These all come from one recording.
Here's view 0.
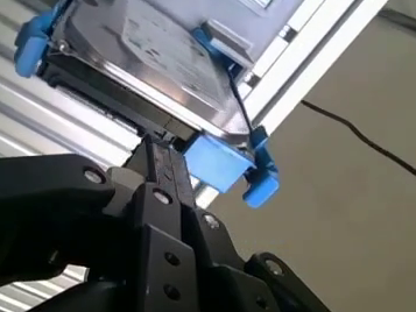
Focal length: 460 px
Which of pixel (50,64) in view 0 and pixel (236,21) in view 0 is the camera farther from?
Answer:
Pixel (236,21) in view 0 lies farther out.
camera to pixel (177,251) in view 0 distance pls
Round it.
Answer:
It's roughly 10cm from the lens.
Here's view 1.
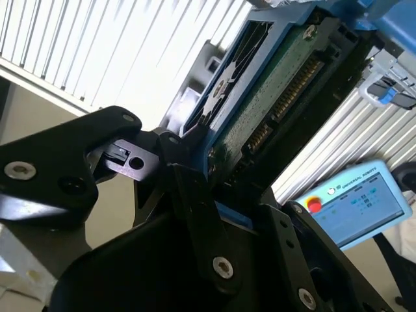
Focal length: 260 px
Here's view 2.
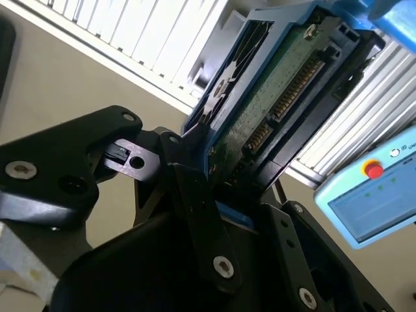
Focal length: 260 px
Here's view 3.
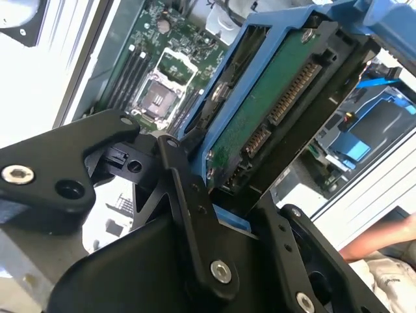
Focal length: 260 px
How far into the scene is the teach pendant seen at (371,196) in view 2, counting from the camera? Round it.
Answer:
Approximately 53cm.
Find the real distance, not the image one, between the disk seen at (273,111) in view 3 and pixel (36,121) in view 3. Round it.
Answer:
About 59cm, straight-line.
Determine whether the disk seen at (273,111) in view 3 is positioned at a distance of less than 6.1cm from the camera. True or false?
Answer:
False
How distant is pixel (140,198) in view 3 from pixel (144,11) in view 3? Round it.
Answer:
Roughly 41cm.
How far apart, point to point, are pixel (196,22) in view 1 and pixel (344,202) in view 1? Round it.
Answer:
~51cm
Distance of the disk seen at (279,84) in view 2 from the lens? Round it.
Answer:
That's 10cm.
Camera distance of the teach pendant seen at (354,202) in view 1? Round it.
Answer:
I'd estimate 61cm.
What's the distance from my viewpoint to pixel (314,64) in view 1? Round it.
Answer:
Maybe 9cm.
